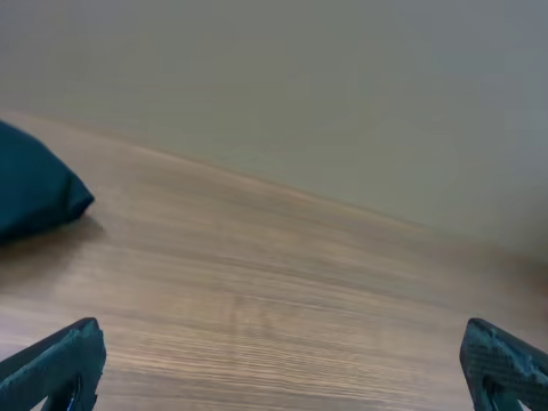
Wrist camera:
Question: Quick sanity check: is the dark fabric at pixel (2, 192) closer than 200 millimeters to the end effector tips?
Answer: No.

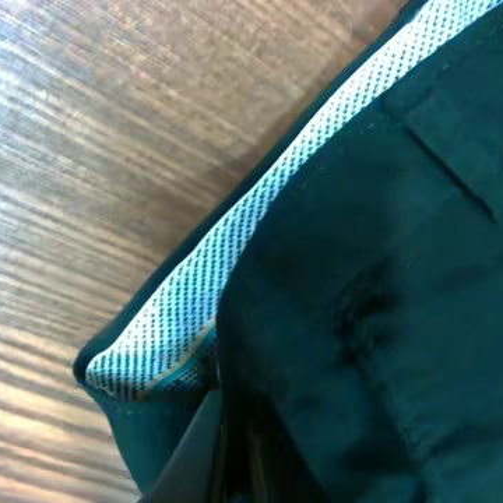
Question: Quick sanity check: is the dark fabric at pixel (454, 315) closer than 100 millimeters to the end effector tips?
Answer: Yes.

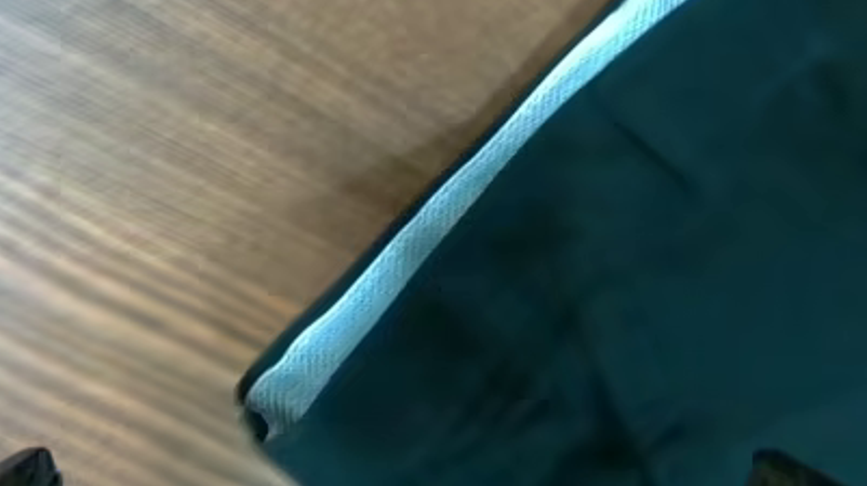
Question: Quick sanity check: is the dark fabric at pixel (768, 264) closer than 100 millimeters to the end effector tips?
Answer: No.

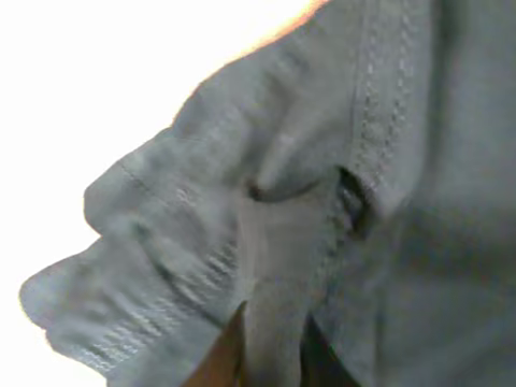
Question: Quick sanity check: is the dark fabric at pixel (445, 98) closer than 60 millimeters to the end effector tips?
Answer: No.

